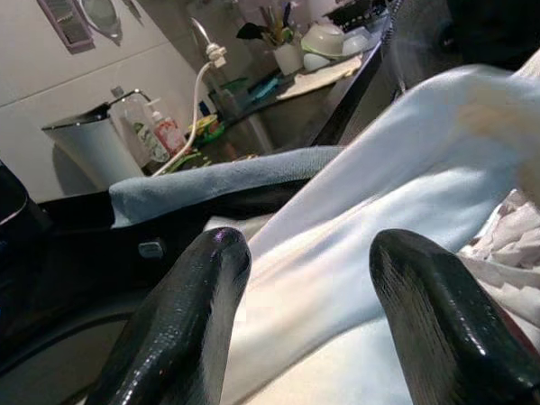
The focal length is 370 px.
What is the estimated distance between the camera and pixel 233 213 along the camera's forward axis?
33.1 centimetres

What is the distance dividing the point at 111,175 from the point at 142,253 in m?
0.47

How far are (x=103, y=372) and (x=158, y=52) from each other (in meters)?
1.21

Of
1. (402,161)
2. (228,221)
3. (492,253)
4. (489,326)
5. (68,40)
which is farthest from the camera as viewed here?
(68,40)

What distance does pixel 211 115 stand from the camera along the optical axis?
44.99 inches

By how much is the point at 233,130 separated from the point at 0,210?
790 millimetres

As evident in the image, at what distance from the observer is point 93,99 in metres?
0.92

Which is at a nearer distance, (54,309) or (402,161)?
(402,161)

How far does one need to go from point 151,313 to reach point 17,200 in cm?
46.5

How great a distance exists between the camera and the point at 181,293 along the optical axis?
6.7cm

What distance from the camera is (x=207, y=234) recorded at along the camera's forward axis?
9.6 cm

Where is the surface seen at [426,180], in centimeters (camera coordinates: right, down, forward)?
(7.4, -1.0, 16.9)

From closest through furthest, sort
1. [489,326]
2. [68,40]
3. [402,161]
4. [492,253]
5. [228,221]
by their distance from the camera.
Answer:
[489,326] < [402,161] < [228,221] < [492,253] < [68,40]

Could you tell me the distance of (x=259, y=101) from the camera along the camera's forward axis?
1.28m

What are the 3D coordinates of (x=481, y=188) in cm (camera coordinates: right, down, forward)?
(10.0, -0.7, 16.9)

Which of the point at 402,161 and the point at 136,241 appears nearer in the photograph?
the point at 402,161

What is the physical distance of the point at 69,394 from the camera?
512 millimetres

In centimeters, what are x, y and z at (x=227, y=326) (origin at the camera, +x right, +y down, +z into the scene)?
(-0.9, 2.7, 7.9)

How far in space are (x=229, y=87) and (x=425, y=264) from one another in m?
1.24

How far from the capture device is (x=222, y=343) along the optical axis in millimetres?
74

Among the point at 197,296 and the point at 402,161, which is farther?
the point at 402,161

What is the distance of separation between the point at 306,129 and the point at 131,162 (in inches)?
15.92

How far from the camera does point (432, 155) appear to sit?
0.17 metres
